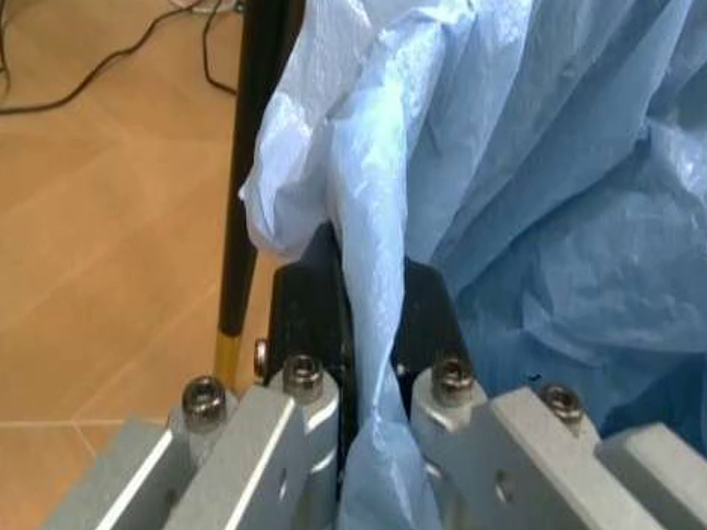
Out of pixel (x=82, y=394) and pixel (x=488, y=70), the one further from the camera is pixel (x=82, y=394).
For pixel (x=506, y=295) versus pixel (x=609, y=142), closer to the camera is pixel (x=609, y=142).
The z-distance from the camera to pixel (x=597, y=246) is 168 mm.
Measured from the camera, pixel (x=327, y=287) is 101 mm away.
The camera is separated from pixel (x=591, y=79) by 153 mm.
Straight-line distance, pixel (x=488, y=70) to pixel (x=609, y=142): 59 mm.
